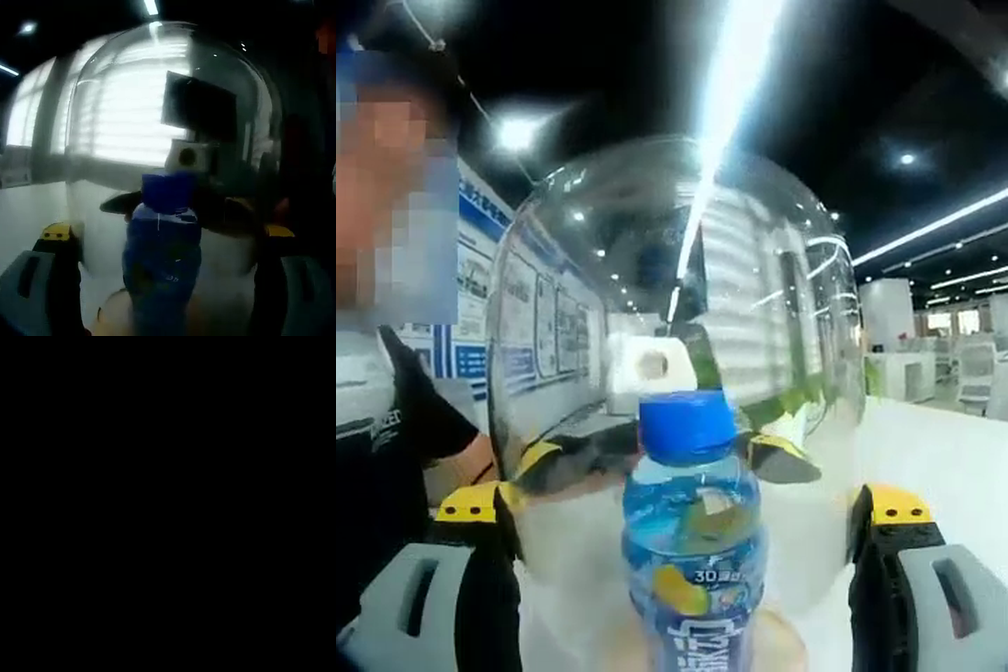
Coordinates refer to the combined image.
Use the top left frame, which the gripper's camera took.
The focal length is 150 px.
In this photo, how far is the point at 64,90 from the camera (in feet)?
5.009

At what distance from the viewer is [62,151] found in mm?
1516

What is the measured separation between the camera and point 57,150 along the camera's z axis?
152.8 centimetres

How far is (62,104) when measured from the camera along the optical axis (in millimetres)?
1526

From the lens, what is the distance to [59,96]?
60.61 inches

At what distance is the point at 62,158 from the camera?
151.6cm

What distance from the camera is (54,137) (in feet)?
5.038

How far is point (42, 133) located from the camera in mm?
1567

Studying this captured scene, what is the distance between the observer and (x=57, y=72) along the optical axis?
5.135 ft
